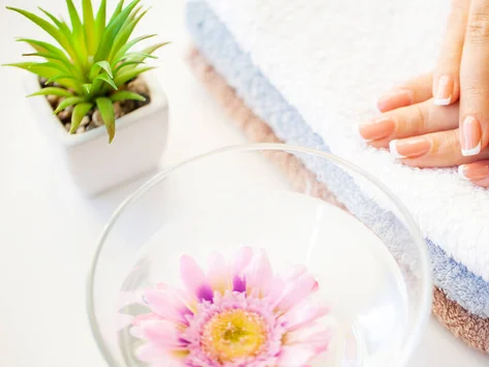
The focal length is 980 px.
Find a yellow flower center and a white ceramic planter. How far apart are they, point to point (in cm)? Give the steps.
Yellow flower center: pixel (234, 335), depth ≈ 48.1 cm
White ceramic planter: pixel (102, 154), depth ≈ 56.9 cm
Offset across the image ≈ 12.4 cm
Depth offset = 56.9 - 48.1 = 8.8 cm
Total distance = sqrt(offset across the image^2 + depth offset^2) = sqrt(12.4^2 + 8.8^2) = 15.2 cm
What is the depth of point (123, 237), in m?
0.512
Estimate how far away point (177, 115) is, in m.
0.645
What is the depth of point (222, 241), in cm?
53.5
